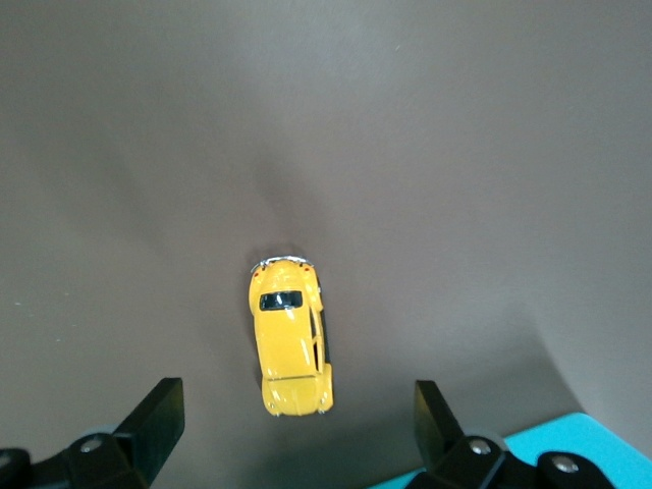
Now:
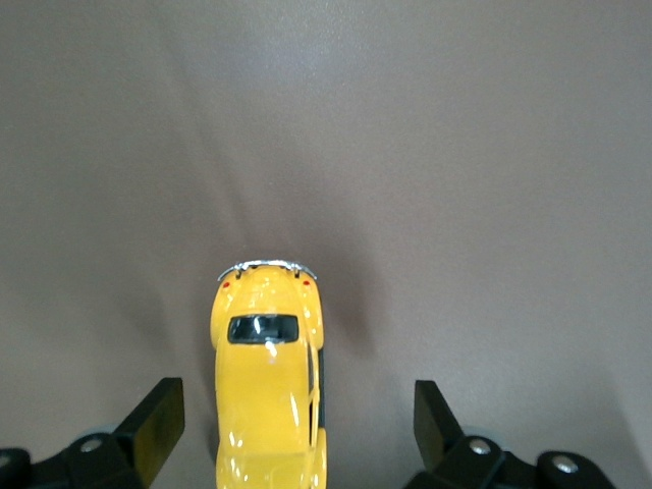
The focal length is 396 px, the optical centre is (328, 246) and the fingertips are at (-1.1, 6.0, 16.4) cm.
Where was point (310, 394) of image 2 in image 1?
[313, 339]
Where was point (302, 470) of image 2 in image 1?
[314, 388]
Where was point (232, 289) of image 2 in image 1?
[260, 277]
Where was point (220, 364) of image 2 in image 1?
[257, 324]
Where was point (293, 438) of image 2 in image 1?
[305, 364]
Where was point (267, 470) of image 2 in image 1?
[292, 390]
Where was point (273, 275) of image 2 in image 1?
[285, 266]
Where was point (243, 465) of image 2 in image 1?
[278, 388]
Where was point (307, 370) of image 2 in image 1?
[309, 324]
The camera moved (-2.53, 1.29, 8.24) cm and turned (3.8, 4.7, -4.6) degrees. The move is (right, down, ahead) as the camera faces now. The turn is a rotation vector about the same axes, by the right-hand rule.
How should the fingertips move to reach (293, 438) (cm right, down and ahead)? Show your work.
Same point in image 1: (305, 364)
Lens distortion: small
With the camera's turn undone = (305, 364) rotated by (-3.8, -4.7, 4.6) degrees = (261, 391)
Shift in y = 391 - 438 = -47 px
Pixels from centre = 391 - 246 = 145 px
Depth = (focal length * move down - pixels from centre * move ahead) / shift = (396 * 1.29 - 145 * 8.24) / (-47) = (510.84 - 1194.8) / (-47) = -683.96 / (-47) = 14.6 cm
Right of the camera = (x - centre x) * depth / focal length = (293 - 328) * 14.6 / 396 = -1.3 cm
Down from the camera = (y - centre y) * depth / focal length = (438 - 246) * 14.6 / 396 = 7.1 cm
From the fingertips = (right, down, depth) - fingertips = (-1.3, 7.1, 14.6) - (-1.1, 6.0, 16.4) = (-0.2, 1.1, -1.8) cm
Between the fingers? yes
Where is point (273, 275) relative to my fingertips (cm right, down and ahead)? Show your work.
Same point in image 1: (285, 266)
Lens distortion: small
With the camera's turn undone = (285, 266) rotated by (-3.8, -4.7, 4.6) degrees = (249, 288)
Shift in x = 249 - 273 = -24 px
Pixels from centre = 249 - 328 = -79 px
Depth = (focal length * move right - pixels from centre * move ahead) / shift = (396 * (-2.53) - (-79) * 8.24) / (-24) = (-1001.88 - (-650.96)) / (-24) = -350.92 / (-24) = 14.6 cm
Right of the camera = (x - centre x) * depth / focal length = (273 - 328) * 14.6 / 396 = -2.0 cm
Down from the camera = (y - centre y) * depth / focal length = (275 - 246) * 14.6 / 396 = 1.1 cm
From the fingertips = (right, down, depth) - fingertips = (-2.0, 1.1, 14.6) - (-1.1, 6.0, 16.4) = (-0.9, -4.9, -1.8) cm
Between the fingers? no
